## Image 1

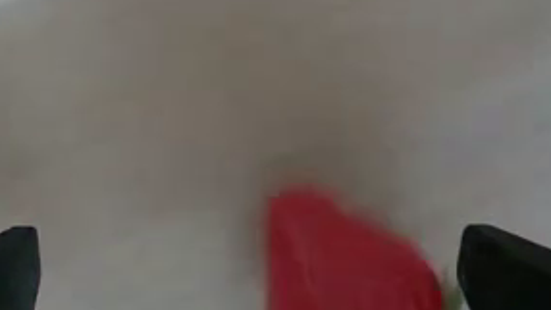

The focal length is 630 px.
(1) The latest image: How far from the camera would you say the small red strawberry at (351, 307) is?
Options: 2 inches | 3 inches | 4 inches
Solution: 4 inches
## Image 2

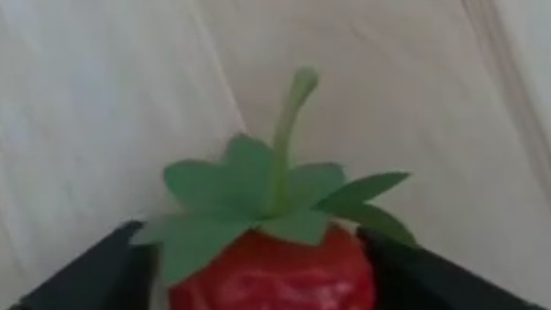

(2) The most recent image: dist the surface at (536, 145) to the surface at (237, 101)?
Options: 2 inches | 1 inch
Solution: 2 inches
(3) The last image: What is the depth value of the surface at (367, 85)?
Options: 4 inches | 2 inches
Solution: 4 inches
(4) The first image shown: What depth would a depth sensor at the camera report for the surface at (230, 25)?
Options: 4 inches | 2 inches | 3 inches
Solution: 4 inches
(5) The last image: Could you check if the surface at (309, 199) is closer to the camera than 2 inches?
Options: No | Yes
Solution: No
